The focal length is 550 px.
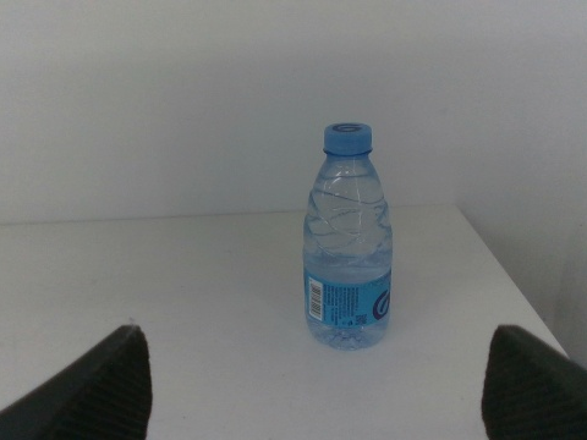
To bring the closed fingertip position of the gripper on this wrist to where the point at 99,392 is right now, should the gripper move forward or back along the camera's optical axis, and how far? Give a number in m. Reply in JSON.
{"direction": "back", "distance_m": 0.028}

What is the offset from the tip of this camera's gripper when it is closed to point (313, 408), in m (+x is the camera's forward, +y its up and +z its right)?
(0.255, -0.096, 0.008)

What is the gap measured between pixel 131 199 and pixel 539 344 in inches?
23.27

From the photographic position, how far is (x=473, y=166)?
2.105 feet

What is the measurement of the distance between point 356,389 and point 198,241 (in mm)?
272

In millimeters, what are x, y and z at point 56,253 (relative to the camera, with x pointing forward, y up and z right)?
(575, -35, -246)

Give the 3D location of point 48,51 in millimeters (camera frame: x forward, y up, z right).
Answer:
(566, 172, -251)

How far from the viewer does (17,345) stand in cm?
43.7

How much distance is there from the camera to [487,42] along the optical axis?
1.902ft

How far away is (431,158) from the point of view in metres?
0.64

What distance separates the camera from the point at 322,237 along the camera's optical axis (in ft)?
1.29

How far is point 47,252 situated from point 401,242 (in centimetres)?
37.1

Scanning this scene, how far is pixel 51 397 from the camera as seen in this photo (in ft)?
0.28

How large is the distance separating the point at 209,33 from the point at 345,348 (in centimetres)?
34.4

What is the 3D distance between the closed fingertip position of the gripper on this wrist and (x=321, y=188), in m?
0.28

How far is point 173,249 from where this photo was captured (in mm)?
581

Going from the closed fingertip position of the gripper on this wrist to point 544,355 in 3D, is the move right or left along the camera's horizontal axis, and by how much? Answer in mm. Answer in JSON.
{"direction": "right", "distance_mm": 40}

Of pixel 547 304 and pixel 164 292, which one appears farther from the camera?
pixel 547 304

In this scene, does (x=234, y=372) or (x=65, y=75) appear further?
(x=65, y=75)

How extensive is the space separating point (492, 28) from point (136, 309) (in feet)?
1.47

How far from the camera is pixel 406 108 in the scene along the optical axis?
23.95 inches

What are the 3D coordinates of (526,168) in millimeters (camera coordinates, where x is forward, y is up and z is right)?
(644, 60, 269)

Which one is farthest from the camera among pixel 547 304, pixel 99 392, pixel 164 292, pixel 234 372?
pixel 547 304

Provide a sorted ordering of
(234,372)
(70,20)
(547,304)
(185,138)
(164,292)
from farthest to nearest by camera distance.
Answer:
(547,304) > (185,138) > (70,20) > (164,292) > (234,372)

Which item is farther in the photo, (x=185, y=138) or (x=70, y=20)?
(x=185, y=138)

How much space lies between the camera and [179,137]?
0.61 meters

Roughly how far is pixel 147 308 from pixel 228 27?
291 mm
